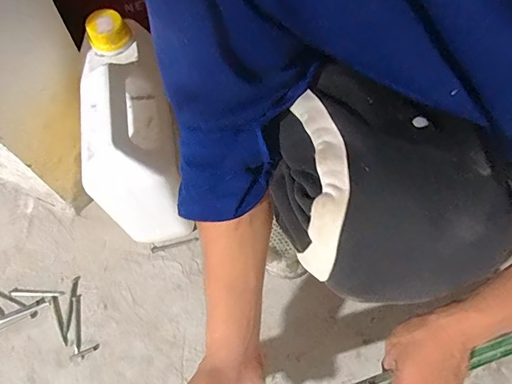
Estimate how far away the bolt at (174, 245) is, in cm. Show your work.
Endpoints: (150, 250), (198, 239)
Real span ≈ 7.6 cm
Span in the image = √((198 − 150)² + (250 − 239)²) = 49 px
Focal length ≈ 390 px
Distance = focal length × real span ÷ span in the image = 390 × 7.6 ÷ 49 = 60.5 cm
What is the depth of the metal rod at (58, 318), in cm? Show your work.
Endpoints: (53, 296), (66, 347)
Real span ≈ 7.4 cm
Span in the image = √((66 − 53)² + (347 − 296)²) = 53 px
Distance = focal length × real span ÷ span in the image = 390 × 7.4 ÷ 53 = 54.5 cm
